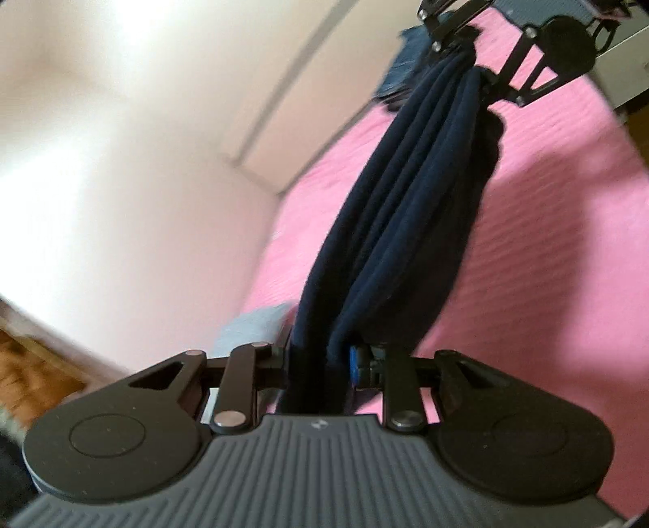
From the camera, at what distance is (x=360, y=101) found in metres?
1.115

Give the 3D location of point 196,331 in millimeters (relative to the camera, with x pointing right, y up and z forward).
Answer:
(-628, -284, 1456)

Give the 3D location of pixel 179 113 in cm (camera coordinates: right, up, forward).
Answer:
(-84.1, 97.2, 152.2)

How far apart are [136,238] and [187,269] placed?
329 mm

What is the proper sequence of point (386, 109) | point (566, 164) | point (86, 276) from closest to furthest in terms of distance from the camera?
1. point (566, 164)
2. point (386, 109)
3. point (86, 276)

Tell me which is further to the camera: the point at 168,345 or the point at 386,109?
the point at 168,345

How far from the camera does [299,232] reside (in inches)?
48.09

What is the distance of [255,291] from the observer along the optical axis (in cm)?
141.6

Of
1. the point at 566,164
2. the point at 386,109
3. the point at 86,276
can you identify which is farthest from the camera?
the point at 86,276

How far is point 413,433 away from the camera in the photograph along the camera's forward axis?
61mm

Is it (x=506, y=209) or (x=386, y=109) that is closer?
(x=506, y=209)

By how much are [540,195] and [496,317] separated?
0.179m

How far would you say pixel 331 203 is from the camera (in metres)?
1.039

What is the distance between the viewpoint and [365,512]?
4.0 cm

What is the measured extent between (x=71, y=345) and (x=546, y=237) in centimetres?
184.3

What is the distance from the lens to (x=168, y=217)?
4.907ft

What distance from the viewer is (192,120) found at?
5.102 ft

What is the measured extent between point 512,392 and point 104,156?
1.932 meters

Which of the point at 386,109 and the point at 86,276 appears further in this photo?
the point at 86,276

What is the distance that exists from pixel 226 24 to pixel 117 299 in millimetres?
1394

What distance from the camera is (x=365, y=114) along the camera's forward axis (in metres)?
1.169

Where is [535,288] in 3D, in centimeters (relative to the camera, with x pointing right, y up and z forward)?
(25.1, -1.5, 29.3)

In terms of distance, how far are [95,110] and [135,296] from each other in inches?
48.00
